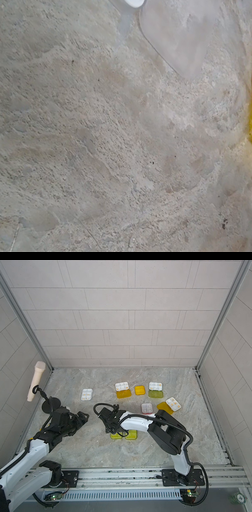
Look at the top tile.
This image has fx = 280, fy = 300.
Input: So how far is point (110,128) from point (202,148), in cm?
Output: 10.1 cm
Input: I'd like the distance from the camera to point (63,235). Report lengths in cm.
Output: 15.6 cm
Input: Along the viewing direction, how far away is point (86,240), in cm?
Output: 16.5 cm
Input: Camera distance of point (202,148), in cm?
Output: 25.2 cm
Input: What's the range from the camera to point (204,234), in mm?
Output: 239 mm
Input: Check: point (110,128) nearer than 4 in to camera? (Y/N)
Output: N
